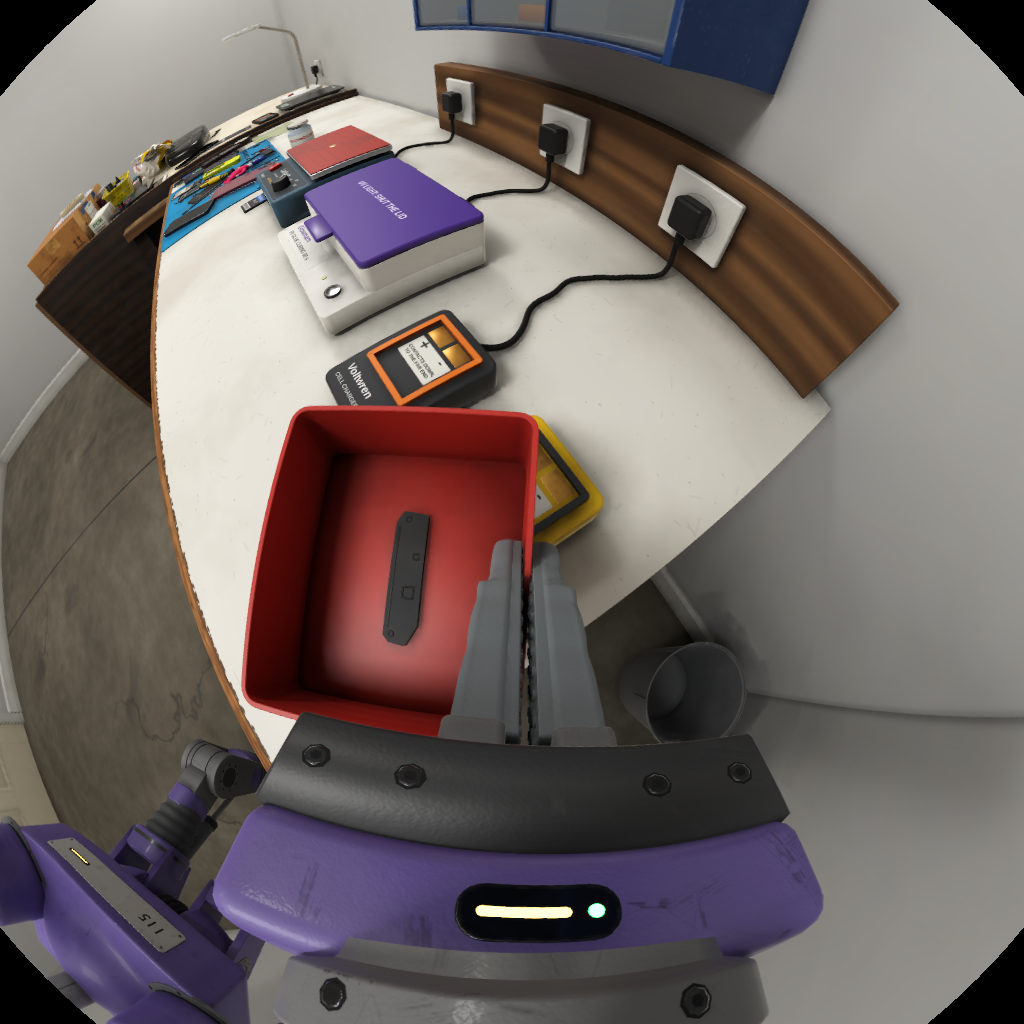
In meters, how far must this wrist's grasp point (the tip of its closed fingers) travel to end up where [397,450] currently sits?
0.086

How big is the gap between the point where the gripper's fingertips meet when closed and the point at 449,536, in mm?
42

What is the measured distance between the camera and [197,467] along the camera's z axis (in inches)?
11.45

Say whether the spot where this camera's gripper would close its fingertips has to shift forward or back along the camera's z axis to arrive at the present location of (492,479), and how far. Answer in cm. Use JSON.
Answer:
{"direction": "forward", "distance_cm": 3.0}

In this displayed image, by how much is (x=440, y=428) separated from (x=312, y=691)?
0.140 metres

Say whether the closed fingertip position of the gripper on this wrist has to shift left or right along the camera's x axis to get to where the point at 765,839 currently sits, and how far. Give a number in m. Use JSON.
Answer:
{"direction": "right", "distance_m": 0.030}

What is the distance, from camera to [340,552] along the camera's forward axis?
0.184 meters

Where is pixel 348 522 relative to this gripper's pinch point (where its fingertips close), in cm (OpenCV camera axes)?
(-8.8, -1.5, 2.2)

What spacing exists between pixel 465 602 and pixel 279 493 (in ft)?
0.317

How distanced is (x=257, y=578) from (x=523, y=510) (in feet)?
0.409

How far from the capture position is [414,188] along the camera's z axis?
320 millimetres

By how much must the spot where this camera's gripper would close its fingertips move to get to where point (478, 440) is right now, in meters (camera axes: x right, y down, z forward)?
(-0.021, -0.052, 0.012)

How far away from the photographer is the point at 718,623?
83.4cm

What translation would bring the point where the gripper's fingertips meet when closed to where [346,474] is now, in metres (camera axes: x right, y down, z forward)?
(-0.093, -0.040, 0.030)

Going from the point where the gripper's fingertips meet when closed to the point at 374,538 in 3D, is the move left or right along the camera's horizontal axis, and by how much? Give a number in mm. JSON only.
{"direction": "left", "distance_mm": 73}

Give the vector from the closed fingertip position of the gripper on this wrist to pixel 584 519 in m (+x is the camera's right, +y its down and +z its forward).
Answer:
(0.041, -0.015, 0.086)

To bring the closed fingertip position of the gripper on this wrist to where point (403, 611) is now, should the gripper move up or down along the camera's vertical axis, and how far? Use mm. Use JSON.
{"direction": "down", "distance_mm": 26}

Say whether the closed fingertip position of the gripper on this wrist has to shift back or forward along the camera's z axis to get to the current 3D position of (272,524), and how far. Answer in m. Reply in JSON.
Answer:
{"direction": "back", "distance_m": 0.022}

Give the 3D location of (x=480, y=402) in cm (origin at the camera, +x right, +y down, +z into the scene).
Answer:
(-2.5, -8.8, 31.1)

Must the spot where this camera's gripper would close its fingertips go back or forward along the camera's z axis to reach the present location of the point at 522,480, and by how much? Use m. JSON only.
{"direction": "forward", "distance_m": 0.030}
